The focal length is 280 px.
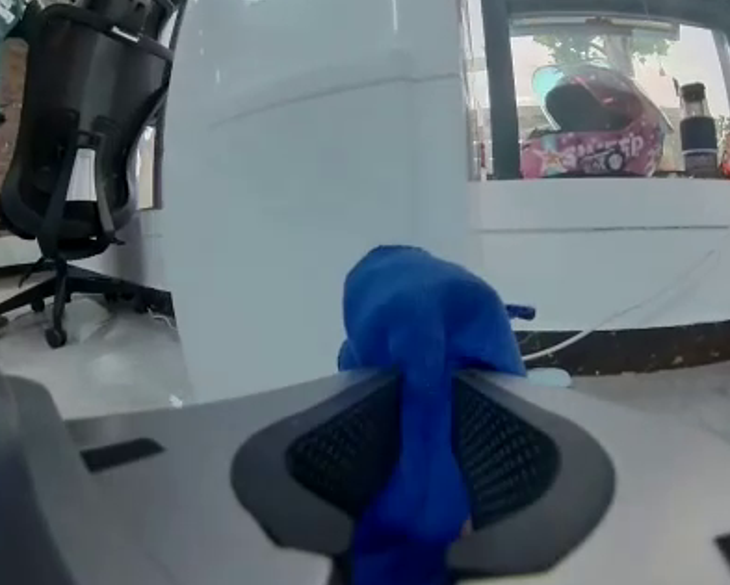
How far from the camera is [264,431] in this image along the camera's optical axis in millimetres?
72

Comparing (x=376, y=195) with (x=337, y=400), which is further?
(x=376, y=195)

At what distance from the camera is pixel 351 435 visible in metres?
0.089

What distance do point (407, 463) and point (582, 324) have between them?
1.606ft

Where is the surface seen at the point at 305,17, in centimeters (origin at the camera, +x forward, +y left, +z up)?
(17.1, 6.6, 22.4)

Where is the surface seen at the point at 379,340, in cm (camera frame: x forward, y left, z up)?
(11.2, -0.5, -1.9)

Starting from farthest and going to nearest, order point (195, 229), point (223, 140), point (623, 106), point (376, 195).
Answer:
point (623, 106), point (195, 229), point (223, 140), point (376, 195)

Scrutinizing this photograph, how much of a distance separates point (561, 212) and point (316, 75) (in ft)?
1.488

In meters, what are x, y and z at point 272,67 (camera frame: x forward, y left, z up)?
(0.182, 0.085, 0.172)

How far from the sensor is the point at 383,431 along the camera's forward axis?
0.104m

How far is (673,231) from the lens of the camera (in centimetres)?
30.5

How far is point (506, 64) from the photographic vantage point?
54.3 cm

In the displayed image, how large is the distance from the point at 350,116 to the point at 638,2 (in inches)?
43.66

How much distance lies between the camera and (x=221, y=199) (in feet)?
0.718

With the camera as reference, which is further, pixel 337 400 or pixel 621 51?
pixel 621 51

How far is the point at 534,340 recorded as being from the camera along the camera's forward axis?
46.9cm

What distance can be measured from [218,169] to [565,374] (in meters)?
0.603

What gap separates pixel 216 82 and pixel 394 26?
184 mm

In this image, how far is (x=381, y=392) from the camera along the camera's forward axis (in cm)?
10.1

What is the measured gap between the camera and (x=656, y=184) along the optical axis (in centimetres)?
30.0

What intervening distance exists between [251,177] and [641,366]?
0.684 metres

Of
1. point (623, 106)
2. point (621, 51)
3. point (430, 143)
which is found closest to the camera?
point (430, 143)

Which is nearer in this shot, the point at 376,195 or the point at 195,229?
the point at 376,195
